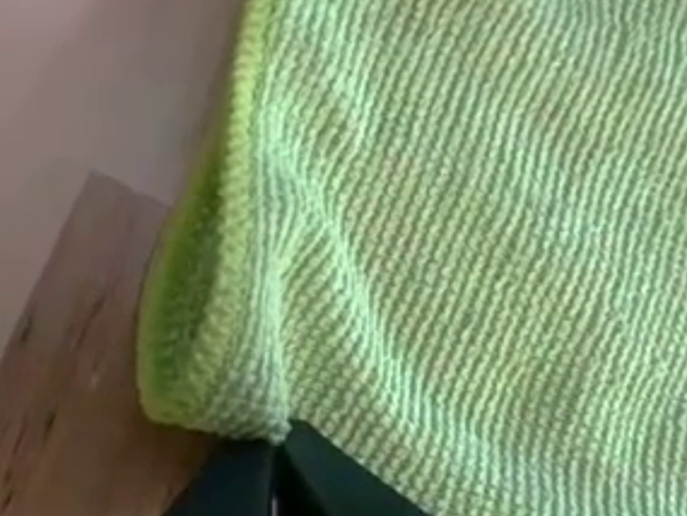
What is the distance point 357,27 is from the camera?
118 millimetres

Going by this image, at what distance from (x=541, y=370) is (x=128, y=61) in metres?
0.073

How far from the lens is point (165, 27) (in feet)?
0.360

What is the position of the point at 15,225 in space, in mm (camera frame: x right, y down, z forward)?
(-43, -4, 98)

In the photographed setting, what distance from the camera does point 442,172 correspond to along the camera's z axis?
119mm

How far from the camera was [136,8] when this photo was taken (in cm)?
10.9

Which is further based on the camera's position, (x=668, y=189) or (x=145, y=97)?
(x=668, y=189)

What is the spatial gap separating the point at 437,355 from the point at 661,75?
0.059 m

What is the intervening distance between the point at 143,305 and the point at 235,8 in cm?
4.5

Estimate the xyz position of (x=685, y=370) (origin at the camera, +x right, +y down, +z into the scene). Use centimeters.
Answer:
(5.1, 1.7, 12.9)

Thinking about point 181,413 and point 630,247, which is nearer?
point 181,413

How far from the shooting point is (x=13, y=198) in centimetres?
9.8

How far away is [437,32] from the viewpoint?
0.122 meters

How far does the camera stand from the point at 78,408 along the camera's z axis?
0.318 feet

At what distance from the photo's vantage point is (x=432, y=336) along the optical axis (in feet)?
0.375

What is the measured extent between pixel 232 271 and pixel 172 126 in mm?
23

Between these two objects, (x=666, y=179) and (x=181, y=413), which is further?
(x=666, y=179)

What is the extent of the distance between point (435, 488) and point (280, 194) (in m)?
0.045

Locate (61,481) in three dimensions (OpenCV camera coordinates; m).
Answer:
(-0.036, 0.029, 0.094)

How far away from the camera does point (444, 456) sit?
11.0 centimetres

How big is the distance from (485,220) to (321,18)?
0.037 m
